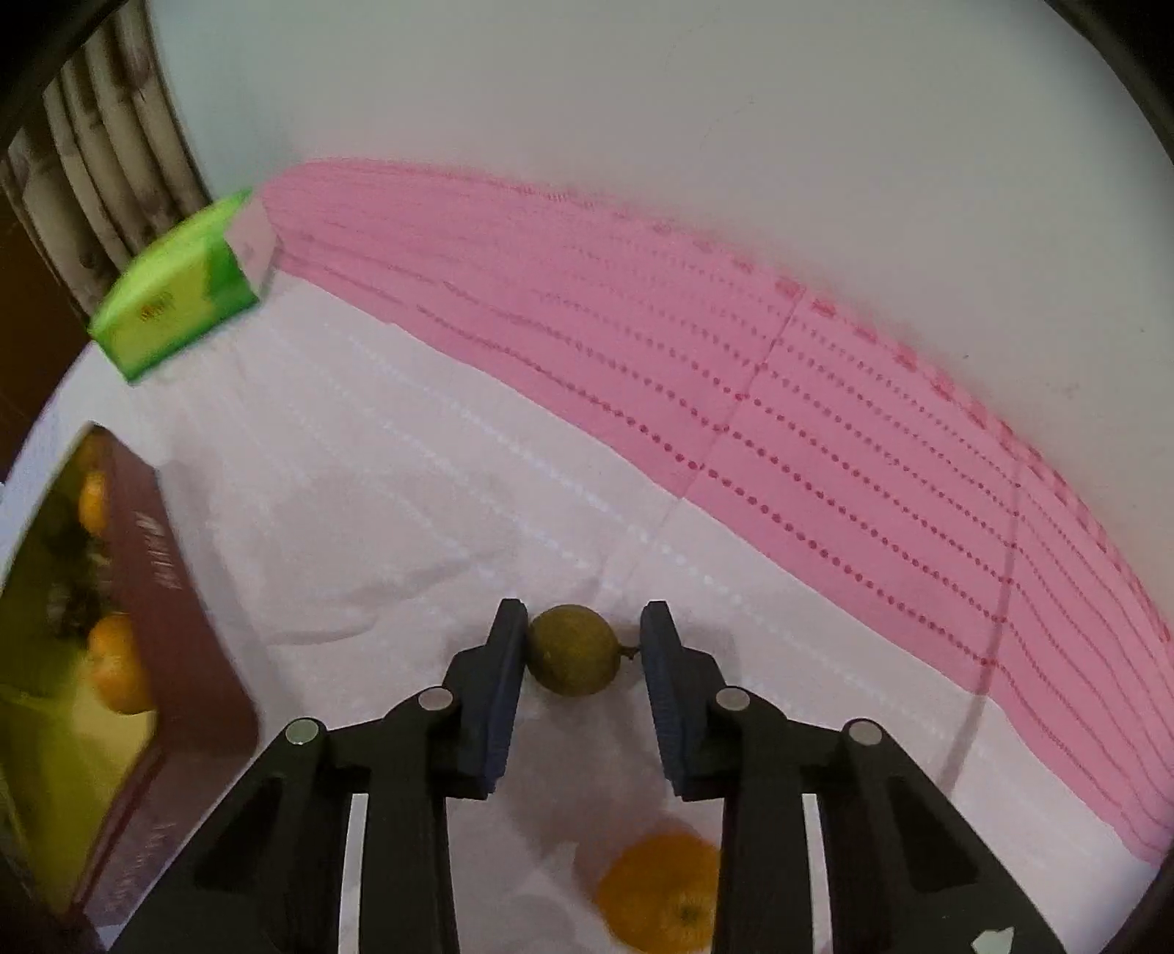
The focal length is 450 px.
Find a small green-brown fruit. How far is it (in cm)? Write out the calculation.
Pixel: (573, 650)
Opposite edges: (533, 618), (609, 684)
Apparent size = sqrt((609 - 533)^2 + (684 - 618)^2) = 101 px
Actual size ≈ 2.6 cm
Depth = focal length * actual size / apparent size = 450 * 2.6 / 101 = 11.6 cm
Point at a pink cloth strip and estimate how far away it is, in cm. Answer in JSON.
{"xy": [734, 353], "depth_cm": 17.7}
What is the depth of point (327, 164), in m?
0.324
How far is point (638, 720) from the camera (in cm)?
11.8
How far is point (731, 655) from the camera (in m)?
0.125
